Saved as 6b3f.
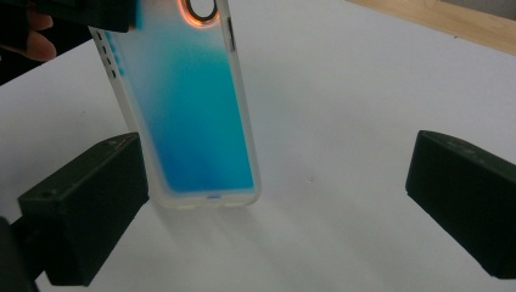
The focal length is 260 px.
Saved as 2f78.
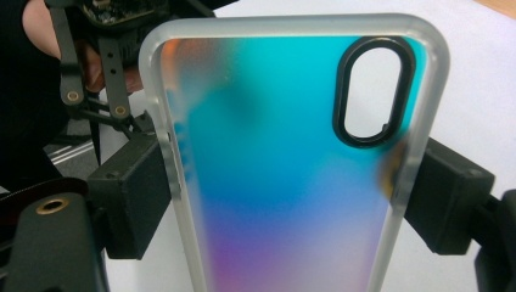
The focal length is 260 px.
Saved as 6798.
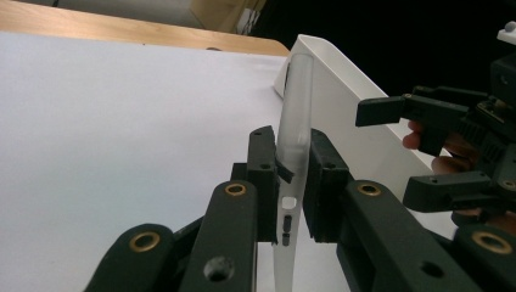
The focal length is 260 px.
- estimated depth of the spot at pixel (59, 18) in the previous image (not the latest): 5.4 in.
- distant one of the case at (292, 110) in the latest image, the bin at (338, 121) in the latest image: The bin.
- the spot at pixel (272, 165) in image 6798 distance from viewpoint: 3.3 in.
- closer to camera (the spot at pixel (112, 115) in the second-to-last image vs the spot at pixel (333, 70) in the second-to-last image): The spot at pixel (333, 70) in the second-to-last image.
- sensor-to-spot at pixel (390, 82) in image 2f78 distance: 11.1 in.
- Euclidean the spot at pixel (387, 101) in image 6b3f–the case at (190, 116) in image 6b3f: 7.7 in.
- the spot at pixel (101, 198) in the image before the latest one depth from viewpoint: 2.5 in.
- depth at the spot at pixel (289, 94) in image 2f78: 2.8 in.
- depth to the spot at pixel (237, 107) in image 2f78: 2.9 in.
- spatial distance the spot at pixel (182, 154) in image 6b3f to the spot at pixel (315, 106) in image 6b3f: 5.9 in.
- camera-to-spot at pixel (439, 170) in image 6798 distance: 9.0 in.
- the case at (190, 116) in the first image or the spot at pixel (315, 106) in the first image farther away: The spot at pixel (315, 106) in the first image.
